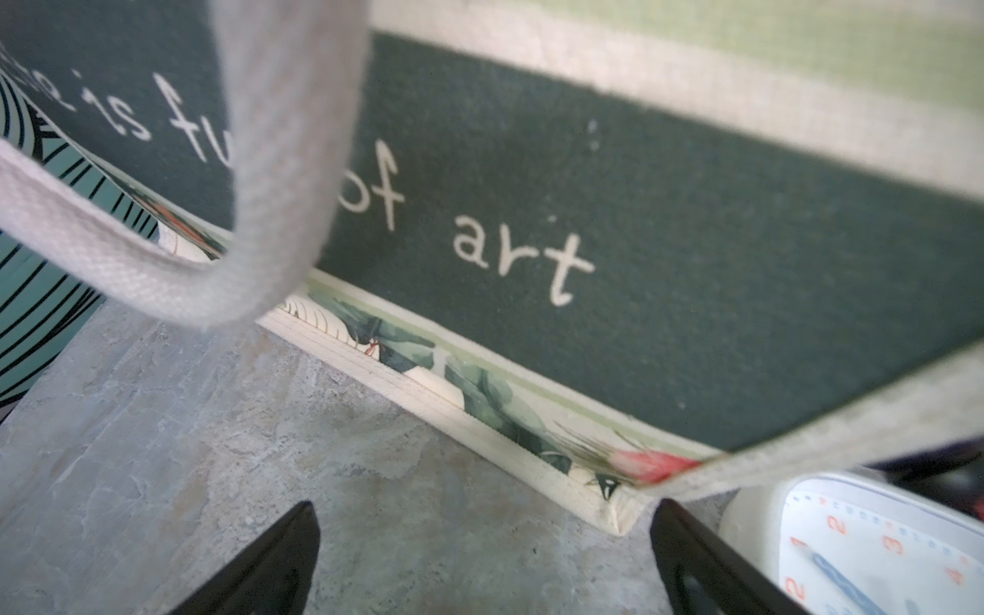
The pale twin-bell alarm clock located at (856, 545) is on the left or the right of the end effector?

Right

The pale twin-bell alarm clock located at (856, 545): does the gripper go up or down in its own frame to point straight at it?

Down

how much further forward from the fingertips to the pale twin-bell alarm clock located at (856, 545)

About 0.4 in

